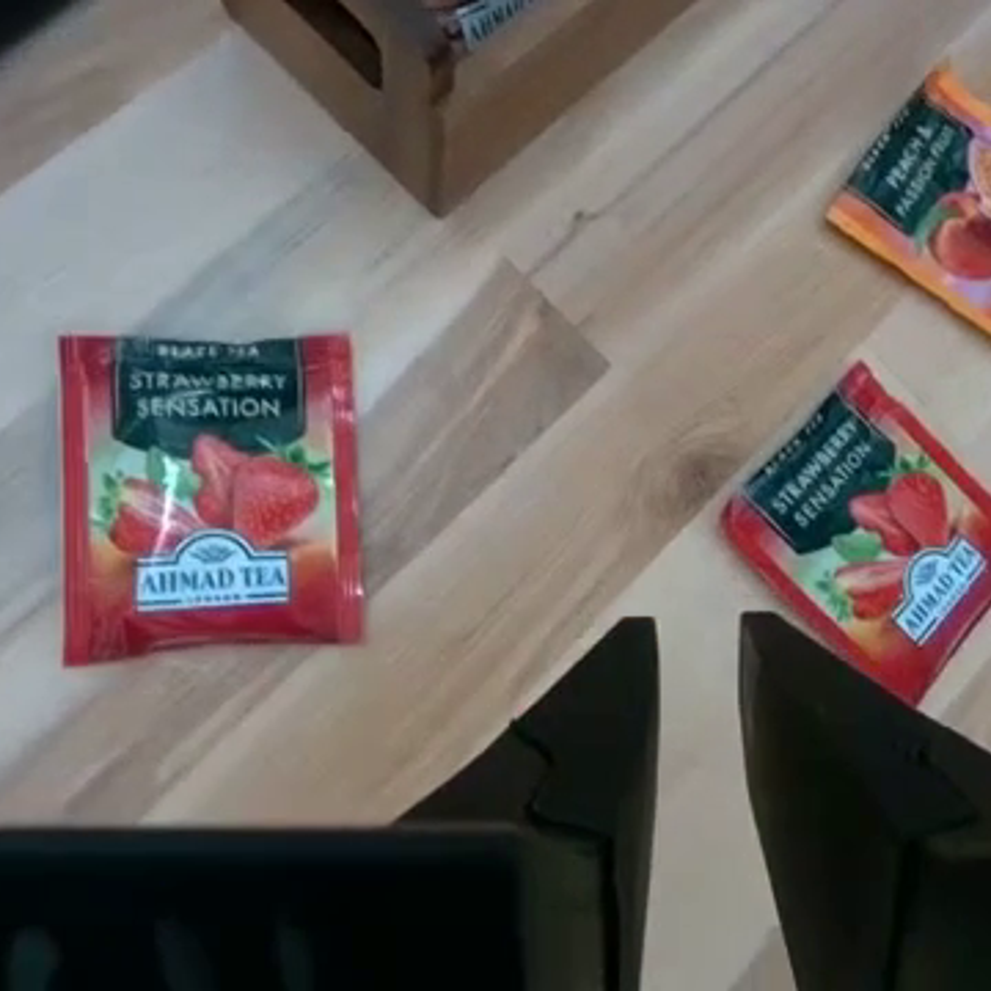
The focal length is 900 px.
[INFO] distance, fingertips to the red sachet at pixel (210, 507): 14.4 cm.
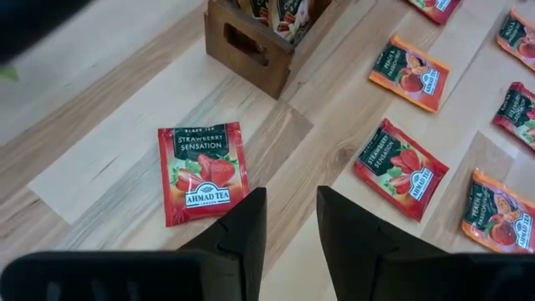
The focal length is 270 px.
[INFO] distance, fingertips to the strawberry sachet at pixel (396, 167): 16.6 cm.
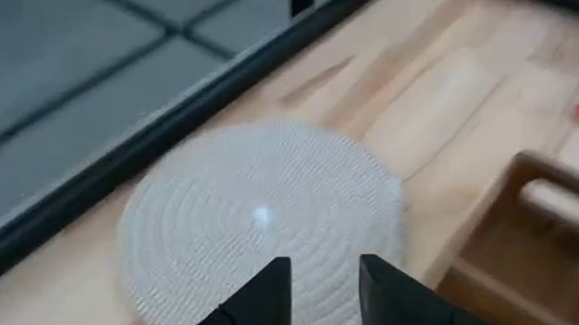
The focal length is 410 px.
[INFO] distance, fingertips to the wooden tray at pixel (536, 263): 20.2 cm.
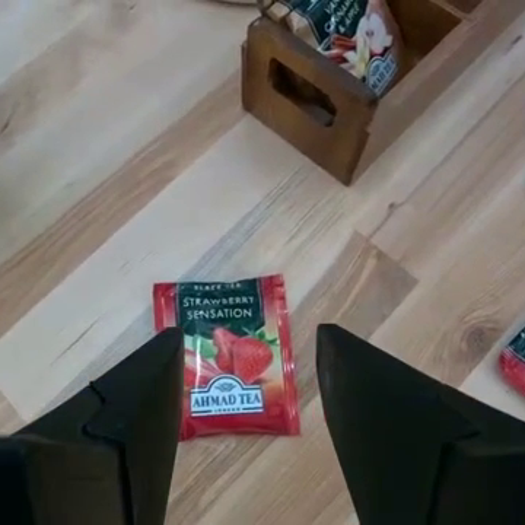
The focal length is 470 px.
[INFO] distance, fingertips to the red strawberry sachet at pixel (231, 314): 11.9 cm.
